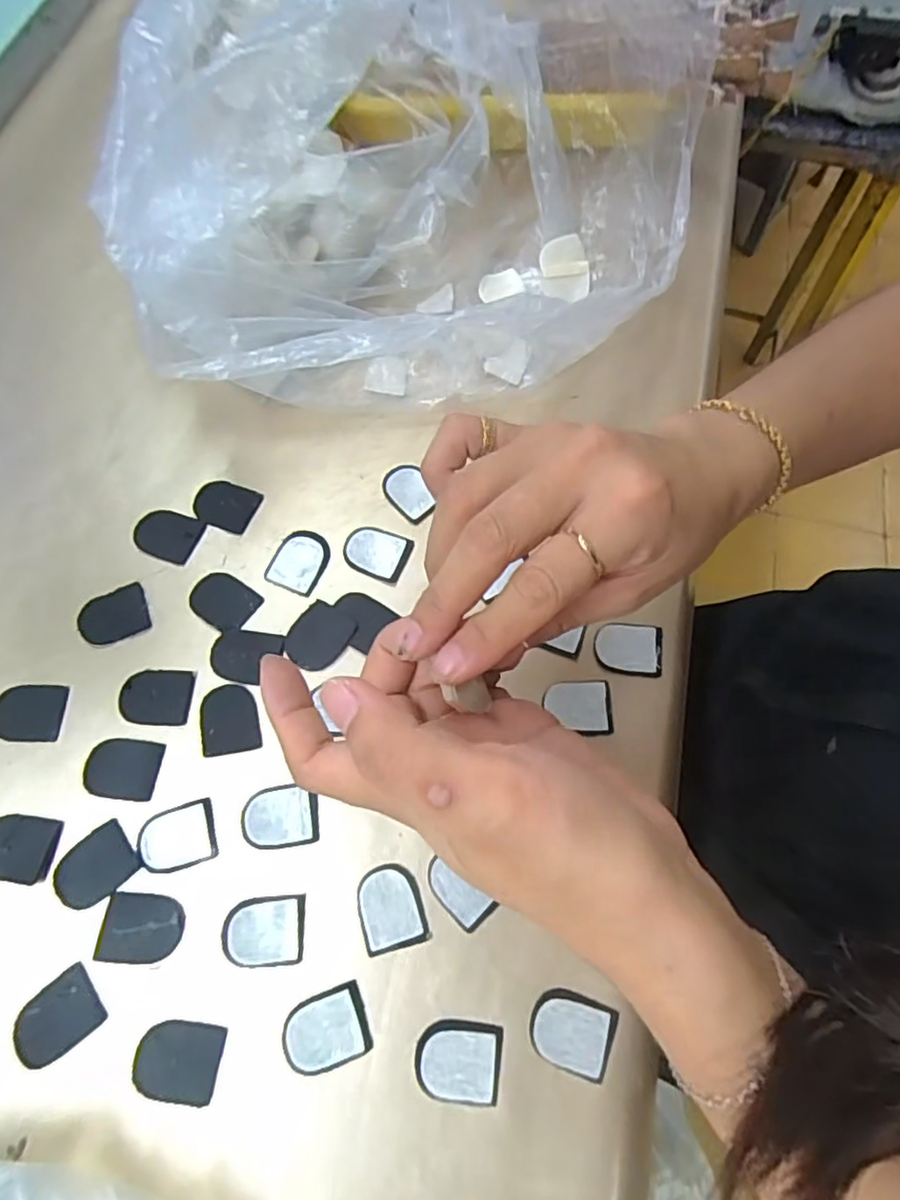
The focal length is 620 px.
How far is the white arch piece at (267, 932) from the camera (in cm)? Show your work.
Edges: (221, 932), (303, 932)
Actual span ≈ 3.5 cm
Span in pixels = 303 − 221 = 82 px
Distance = focal length × actual span ÷ span in pixels = 620 × 3.5 ÷ 82 = 26.5 cm
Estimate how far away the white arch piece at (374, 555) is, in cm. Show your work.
Edges: (345, 542), (406, 564)
Actual span ≈ 3.5 cm
Span in pixels = √((406 − 345)² + (564 − 542)²) = 65 px
Distance = focal length × actual span ÷ span in pixels = 620 × 3.5 ÷ 65 = 33.4 cm
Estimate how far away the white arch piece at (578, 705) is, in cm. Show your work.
Edges: (543, 706), (611, 706)
Actual span ≈ 3.3 cm
Span in pixels = 611 − 543 = 68 px
Distance = focal length × actual span ÷ span in pixels = 620 × 3.3 ÷ 68 = 30.1 cm
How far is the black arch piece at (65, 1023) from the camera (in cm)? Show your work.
Edges: (14, 1052), (94, 988)
Actual span ≈ 4.2 cm
Span in pixels = √((94 − 14)² + (1052 − 988)²) = 102 px
Distance = focal length × actual span ÷ span in pixels = 620 × 4.2 ÷ 102 = 25.5 cm
